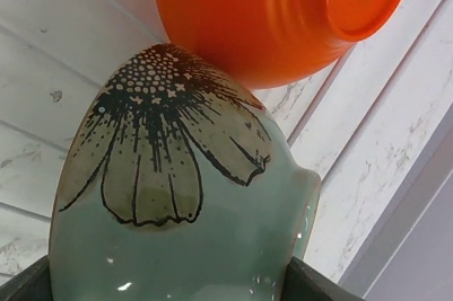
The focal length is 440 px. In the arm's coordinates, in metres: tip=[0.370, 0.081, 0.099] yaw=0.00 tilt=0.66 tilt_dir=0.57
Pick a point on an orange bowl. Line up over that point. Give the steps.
Orange bowl: pixel (271, 5)
Spot straight below the gripper: (169, 264)
Offset right in the image ≈ 0.056 m
Offset up in the image ≈ 0.075 m
Image right, in the arm's axes = (cos(yaw), sin(yaw)) = (cos(0.00), sin(0.00)) = (1.000, 0.000)
Image up, in the arm's axes = (-sin(yaw), cos(yaw)) = (0.000, 1.000)
Move = offset right × image right + offset up × image up = 0.056 × (1.000, 0.000) + 0.075 × (0.000, 1.000) = (0.056, 0.075) m
Target = tip + move = (0.370, 0.081) + (0.056, 0.075) = (0.426, 0.156) m
Distance to move = √(0.056² + 0.075²) = 0.094 m
Already lined up (within 0.02 m)? 0.094 ≥ 0.02, so no
